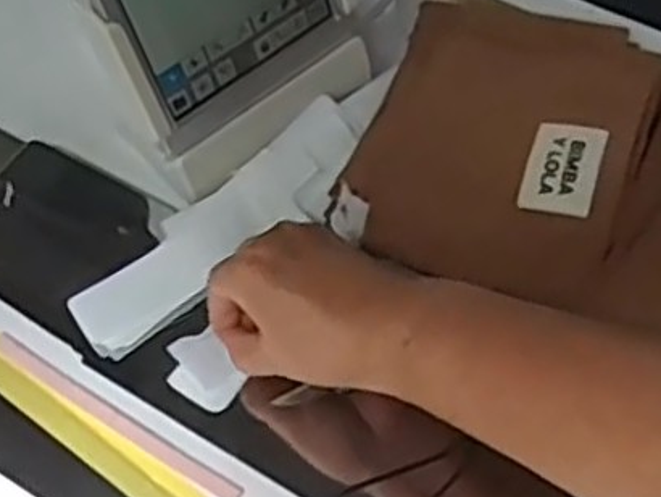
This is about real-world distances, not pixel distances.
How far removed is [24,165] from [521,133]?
31.0 cm

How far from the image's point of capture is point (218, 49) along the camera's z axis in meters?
0.588

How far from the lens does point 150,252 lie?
59.0 cm

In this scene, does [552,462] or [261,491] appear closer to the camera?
[552,462]

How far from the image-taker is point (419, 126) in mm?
627

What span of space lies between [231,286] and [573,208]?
0.215 m

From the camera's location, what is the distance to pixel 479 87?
62.9 cm

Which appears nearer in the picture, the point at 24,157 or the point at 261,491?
the point at 261,491

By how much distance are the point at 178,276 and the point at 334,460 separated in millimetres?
140

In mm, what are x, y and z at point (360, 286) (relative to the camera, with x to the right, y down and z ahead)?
(14, 18, 467)

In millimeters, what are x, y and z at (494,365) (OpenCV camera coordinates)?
(69, 49, 419)

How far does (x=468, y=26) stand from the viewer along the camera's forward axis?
0.658 meters

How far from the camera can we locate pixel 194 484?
0.514 meters

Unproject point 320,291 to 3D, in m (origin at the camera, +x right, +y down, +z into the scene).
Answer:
(-0.005, 0.020, 0.465)

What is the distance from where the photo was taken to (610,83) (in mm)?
618

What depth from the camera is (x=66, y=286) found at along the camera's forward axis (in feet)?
1.896

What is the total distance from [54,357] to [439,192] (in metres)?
0.248

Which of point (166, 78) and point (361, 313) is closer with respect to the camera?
point (361, 313)

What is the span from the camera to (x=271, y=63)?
61.6 centimetres

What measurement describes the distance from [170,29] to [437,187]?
18.5 centimetres

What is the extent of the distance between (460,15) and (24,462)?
392 mm

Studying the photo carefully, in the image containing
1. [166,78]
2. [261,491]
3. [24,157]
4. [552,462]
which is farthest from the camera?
[24,157]

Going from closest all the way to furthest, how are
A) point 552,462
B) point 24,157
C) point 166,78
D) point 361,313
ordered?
point 552,462, point 361,313, point 166,78, point 24,157
